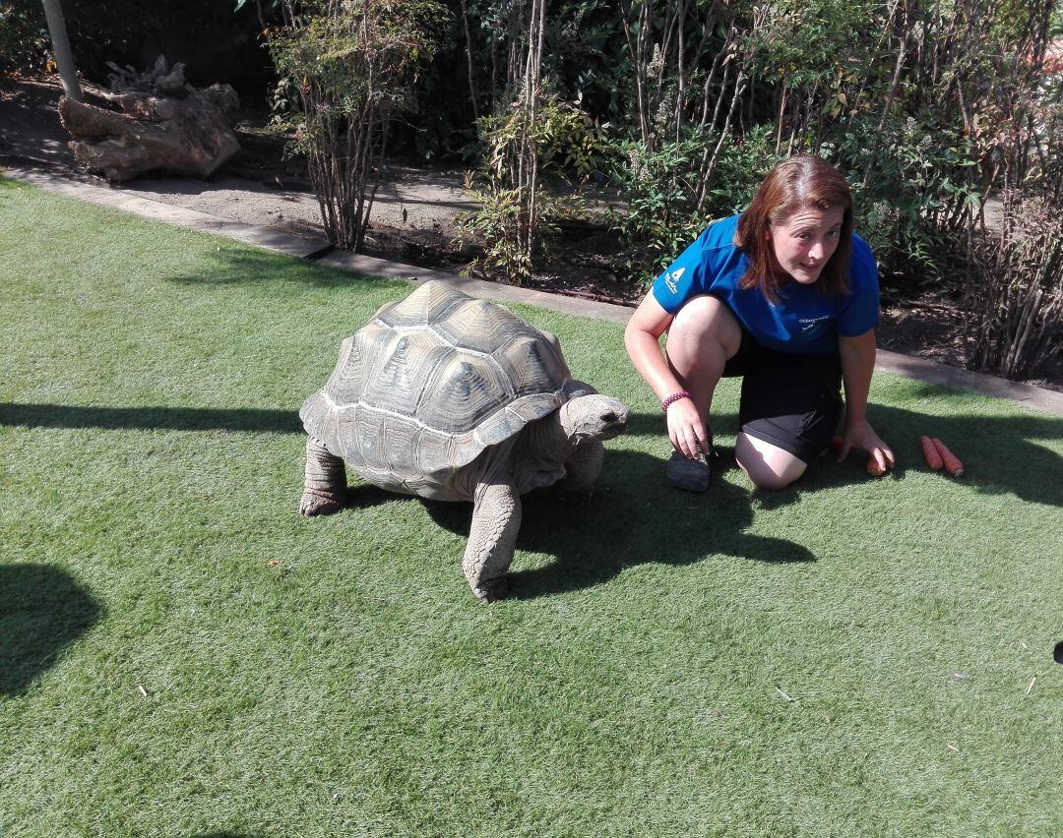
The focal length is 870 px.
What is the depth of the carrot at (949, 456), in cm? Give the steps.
Opposite edges: (936, 438), (957, 477)
Actual span ≈ 17.3 cm
Span in the image = √((957 − 936)² + (477 − 438)²) = 44 px
Depth = focal length × actual span ÷ span in the image = 870 × 17.3 ÷ 44 = 342.1 cm
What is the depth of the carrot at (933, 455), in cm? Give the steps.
Opposite edges: (924, 435), (937, 471)
Actual span ≈ 15.2 cm
Span in the image = √((937 − 924)² + (471 − 435)²) = 38 px
Depth = focal length × actual span ÷ span in the image = 870 × 15.2 ÷ 38 = 348.0 cm
